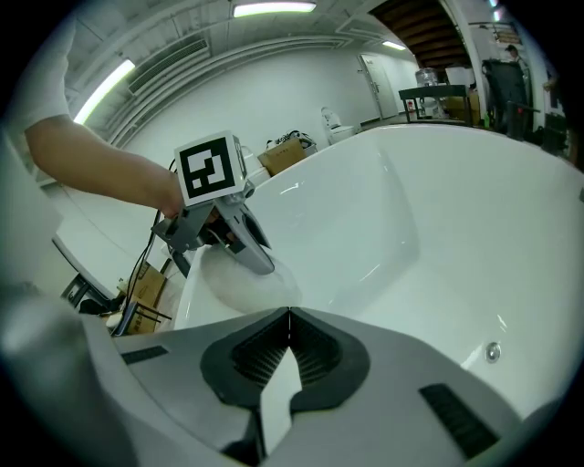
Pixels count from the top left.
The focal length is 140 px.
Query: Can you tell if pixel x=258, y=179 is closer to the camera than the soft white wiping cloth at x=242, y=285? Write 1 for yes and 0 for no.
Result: 0
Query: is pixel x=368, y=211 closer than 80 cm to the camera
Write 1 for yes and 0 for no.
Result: 1
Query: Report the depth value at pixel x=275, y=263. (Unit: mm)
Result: The camera is 216 mm from pixel x=275, y=263.
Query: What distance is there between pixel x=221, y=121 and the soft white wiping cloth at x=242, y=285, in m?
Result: About 2.886 m apart.
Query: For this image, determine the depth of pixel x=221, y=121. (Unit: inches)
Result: Depth: 70.9 in.
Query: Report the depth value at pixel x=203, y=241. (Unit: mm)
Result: Maybe 172 mm.
